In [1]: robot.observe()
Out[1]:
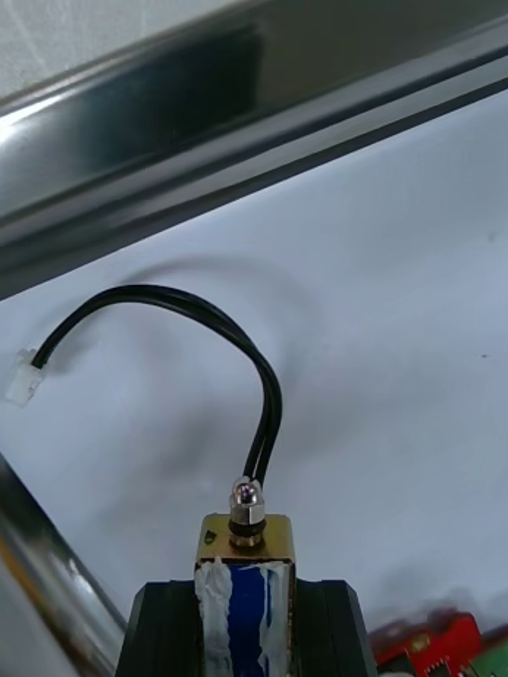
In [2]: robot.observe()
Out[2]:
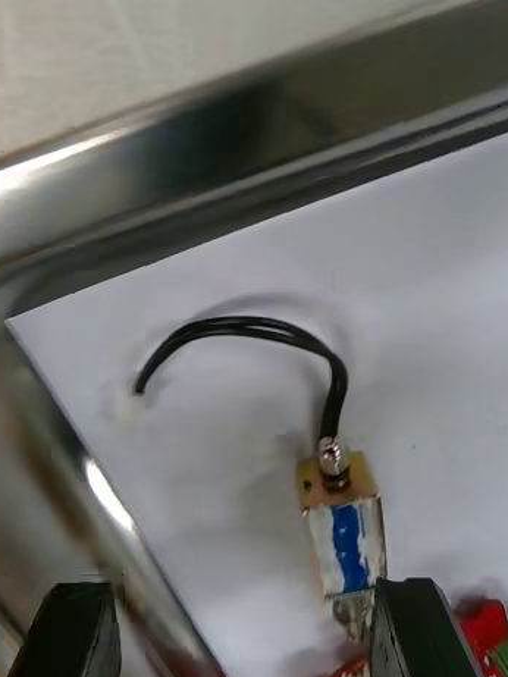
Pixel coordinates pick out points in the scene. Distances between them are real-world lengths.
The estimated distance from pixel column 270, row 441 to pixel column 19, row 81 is 8.2 cm.
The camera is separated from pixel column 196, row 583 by 13.8 cm.
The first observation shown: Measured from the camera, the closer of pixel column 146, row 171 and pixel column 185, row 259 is pixel column 146, row 171.
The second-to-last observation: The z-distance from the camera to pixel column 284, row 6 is 6.2 cm.
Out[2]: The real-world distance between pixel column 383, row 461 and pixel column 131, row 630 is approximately 7.3 cm.
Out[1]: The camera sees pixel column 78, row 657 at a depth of 12.6 cm.
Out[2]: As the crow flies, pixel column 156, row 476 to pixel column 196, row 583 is 3.3 cm.
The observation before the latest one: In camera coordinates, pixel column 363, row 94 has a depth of 7.0 cm.
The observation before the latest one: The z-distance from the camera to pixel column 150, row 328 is 10.4 cm.
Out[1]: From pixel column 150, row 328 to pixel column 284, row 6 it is 5.9 cm.
